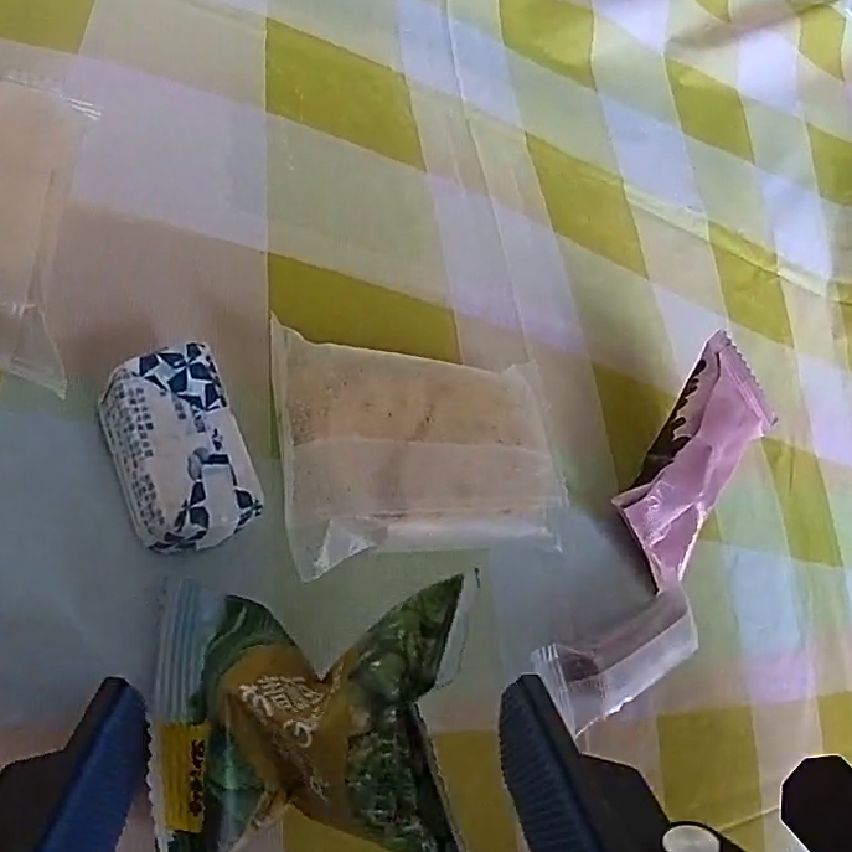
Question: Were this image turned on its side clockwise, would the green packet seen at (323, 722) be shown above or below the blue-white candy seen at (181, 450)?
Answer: below

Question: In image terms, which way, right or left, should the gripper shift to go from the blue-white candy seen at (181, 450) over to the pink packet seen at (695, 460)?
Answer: right

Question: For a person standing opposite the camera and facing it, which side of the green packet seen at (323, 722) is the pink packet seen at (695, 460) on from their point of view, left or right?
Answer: left

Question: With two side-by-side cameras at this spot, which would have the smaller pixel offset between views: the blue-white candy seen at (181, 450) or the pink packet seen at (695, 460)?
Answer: the pink packet

